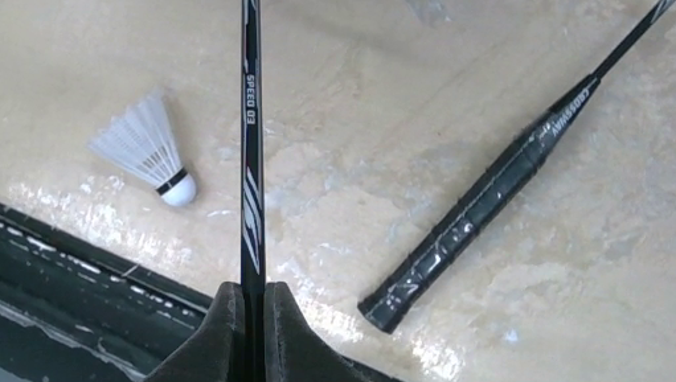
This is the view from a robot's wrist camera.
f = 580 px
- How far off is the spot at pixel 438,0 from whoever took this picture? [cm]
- Somewhere near 39.6 cm.
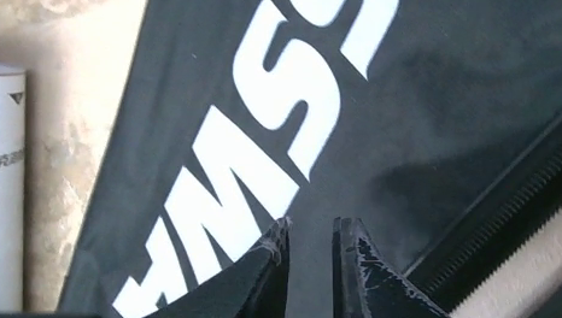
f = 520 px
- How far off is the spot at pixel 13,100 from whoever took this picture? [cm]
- Somewhere near 25.6 cm.
